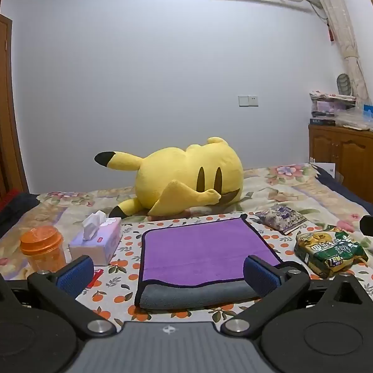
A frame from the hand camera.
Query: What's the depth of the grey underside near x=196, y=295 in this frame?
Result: Around 34.8 cm.
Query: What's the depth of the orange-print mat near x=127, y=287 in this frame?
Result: Around 40.0 cm.
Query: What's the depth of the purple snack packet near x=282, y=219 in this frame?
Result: Around 58.8 cm.
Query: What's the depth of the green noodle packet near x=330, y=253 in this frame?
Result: Around 38.4 cm.
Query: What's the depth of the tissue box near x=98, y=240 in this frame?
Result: Around 47.5 cm.
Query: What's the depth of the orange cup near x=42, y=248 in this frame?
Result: Around 31.4 cm.
